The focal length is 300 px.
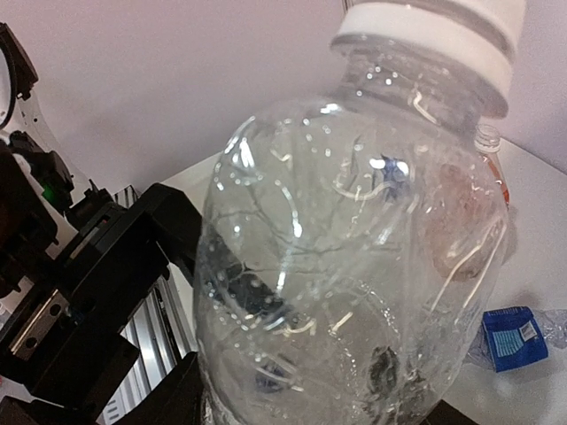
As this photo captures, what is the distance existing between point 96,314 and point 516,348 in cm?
35.6

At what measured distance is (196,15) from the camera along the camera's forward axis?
1.834ft

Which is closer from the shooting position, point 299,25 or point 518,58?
point 518,58

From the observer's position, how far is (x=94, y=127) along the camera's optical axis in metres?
0.580

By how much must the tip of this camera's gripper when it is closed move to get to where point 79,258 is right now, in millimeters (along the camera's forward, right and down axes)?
(14, -89, -33)

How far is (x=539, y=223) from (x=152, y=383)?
0.613m

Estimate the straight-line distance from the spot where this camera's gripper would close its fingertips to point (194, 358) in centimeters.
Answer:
3.2

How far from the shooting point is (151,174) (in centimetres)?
71.9

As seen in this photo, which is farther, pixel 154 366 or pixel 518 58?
pixel 518 58

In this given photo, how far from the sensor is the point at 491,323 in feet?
0.888

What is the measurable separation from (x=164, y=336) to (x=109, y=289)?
0.312 m

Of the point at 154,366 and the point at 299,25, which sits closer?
the point at 154,366

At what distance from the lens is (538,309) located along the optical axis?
27.4cm

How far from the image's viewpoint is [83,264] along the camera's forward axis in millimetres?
105

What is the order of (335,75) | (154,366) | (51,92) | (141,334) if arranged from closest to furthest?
(154,366)
(141,334)
(51,92)
(335,75)

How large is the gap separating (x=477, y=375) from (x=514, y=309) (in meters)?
0.091

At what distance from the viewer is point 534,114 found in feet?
1.407

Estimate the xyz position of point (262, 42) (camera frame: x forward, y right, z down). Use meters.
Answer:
(0.672, -0.056, -0.422)

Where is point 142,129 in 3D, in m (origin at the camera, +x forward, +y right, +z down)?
(0.646, -0.339, -0.194)

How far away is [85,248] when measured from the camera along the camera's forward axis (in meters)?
0.111

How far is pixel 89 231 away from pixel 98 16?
24.13 inches

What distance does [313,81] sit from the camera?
2.647 ft

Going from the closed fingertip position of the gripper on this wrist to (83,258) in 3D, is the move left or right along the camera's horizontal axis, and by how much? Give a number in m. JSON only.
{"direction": "left", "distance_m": 0.086}

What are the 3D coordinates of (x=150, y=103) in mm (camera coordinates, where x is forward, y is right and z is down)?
(623, -312, -251)

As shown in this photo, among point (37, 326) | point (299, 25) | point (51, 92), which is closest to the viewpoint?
point (37, 326)

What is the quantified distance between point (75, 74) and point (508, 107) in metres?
0.912

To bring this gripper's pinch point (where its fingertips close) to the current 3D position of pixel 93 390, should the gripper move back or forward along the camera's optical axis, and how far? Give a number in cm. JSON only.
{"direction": "forward", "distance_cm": 1.8}
